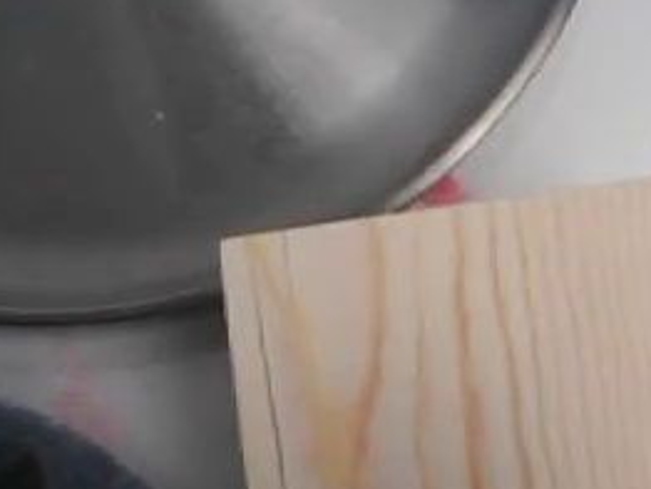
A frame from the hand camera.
pixel (490, 373) depth (from camera) - 7.7 inches.
pixel (480, 122) z distance from camera - 10.7 inches.
depth of pixel (306, 465) - 7.7 inches.
pixel (590, 440) depth value - 7.5 inches.
camera range to pixel (557, 274) - 7.8 inches.
